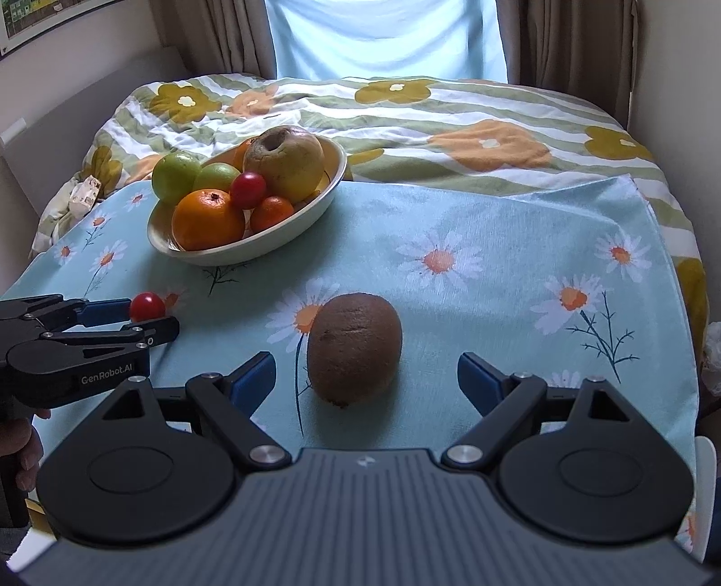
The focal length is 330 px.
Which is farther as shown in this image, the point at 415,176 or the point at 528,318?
the point at 415,176

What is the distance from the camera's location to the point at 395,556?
0.034 metres

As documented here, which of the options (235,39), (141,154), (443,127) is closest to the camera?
(443,127)

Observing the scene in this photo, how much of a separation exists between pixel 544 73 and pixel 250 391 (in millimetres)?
1455

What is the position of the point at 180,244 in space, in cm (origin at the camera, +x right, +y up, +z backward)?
(-14.4, 2.5, -23.6)

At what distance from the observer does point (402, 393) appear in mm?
171

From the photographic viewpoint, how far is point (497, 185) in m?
0.581

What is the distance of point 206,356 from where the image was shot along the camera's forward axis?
203 millimetres

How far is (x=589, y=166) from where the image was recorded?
58.4cm

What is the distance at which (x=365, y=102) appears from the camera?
3.148ft

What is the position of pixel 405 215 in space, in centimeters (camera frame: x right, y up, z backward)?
(3.4, 5.1, -27.2)

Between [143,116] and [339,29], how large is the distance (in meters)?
0.955

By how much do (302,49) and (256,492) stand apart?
5.921 ft

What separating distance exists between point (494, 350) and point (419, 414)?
58mm

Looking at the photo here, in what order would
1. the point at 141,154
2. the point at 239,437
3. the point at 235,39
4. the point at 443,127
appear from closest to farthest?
the point at 239,437, the point at 443,127, the point at 141,154, the point at 235,39

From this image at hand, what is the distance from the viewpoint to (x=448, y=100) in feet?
2.902

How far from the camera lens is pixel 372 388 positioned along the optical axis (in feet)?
0.509

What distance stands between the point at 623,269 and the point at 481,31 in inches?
55.89

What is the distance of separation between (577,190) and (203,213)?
0.334 metres

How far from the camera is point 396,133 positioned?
782 mm

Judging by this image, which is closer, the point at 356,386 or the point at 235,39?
the point at 356,386

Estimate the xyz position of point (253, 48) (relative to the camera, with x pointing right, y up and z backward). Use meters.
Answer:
(-0.554, 1.143, -1.331)

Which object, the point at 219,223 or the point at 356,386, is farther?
the point at 219,223
